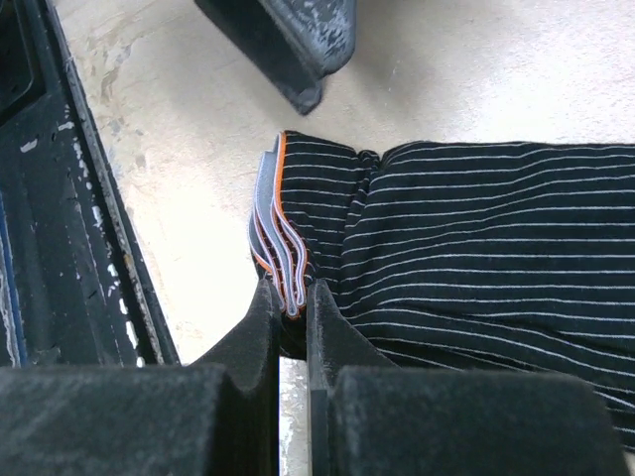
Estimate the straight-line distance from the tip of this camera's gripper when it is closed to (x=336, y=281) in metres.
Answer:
0.018

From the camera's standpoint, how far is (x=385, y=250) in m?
0.161

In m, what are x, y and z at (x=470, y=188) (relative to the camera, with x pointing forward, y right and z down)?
(0.159, 0.055, -0.018)

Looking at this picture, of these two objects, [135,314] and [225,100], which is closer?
[135,314]

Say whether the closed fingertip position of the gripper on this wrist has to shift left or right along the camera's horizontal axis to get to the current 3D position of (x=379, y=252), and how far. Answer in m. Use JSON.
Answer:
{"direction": "right", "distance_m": 0.031}

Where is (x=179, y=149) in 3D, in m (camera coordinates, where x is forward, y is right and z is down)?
(0.222, -0.072, -0.046)

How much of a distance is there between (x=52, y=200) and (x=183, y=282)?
0.107m

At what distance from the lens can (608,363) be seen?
12.9 cm

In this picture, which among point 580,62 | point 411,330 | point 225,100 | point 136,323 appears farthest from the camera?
point 225,100

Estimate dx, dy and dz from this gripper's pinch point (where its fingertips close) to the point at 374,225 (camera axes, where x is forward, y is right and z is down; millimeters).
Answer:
(13, 29, -22)

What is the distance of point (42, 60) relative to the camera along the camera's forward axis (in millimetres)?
283

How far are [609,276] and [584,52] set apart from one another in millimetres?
89

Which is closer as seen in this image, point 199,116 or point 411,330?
point 411,330

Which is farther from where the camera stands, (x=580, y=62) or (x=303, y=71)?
(x=303, y=71)

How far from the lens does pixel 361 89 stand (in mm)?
196

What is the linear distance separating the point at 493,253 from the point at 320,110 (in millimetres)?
101

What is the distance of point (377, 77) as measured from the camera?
0.641 feet

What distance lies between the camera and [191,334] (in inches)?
7.20

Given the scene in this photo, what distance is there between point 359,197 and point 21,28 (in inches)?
11.28

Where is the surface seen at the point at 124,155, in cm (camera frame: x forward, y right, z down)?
(23.4, -10.7, -4.6)

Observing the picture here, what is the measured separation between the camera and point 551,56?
17.2cm

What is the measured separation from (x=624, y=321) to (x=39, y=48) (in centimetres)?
36.1

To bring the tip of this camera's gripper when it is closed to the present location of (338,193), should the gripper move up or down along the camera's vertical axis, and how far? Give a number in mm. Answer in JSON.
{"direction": "up", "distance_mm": 35}

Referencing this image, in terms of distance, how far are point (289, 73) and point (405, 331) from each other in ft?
0.408

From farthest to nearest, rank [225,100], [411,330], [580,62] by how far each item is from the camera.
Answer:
1. [225,100]
2. [580,62]
3. [411,330]

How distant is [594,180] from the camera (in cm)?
14.4

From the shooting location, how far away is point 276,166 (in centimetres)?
16.6
